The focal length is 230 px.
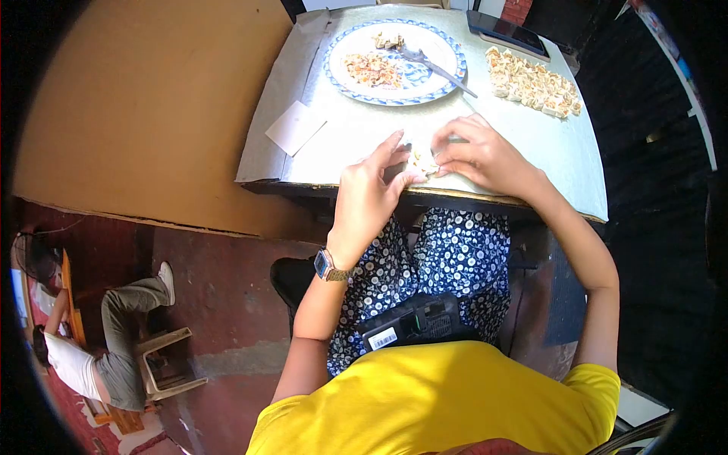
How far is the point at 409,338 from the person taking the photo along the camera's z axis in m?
0.389

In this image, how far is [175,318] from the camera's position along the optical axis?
861mm

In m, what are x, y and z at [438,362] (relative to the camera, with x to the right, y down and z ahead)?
(0.087, 0.156, 0.232)

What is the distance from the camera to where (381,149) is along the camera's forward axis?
231 millimetres

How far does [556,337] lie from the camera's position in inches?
24.63

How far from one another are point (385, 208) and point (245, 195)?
0.870 feet

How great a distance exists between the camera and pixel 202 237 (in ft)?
2.935

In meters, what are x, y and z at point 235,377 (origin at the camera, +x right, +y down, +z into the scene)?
(-0.608, 0.694, 0.805)

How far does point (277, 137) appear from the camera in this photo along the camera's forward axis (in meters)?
0.313

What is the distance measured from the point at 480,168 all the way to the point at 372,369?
0.842ft

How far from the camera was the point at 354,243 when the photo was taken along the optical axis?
0.798 feet

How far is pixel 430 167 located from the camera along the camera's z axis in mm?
269

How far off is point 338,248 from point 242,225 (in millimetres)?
244

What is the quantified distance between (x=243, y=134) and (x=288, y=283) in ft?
0.904

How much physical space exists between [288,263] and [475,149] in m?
0.350

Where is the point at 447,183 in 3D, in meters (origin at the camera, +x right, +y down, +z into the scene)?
(0.104, -0.057, 0.275)

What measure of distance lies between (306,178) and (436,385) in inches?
11.72

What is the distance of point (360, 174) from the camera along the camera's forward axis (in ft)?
0.724
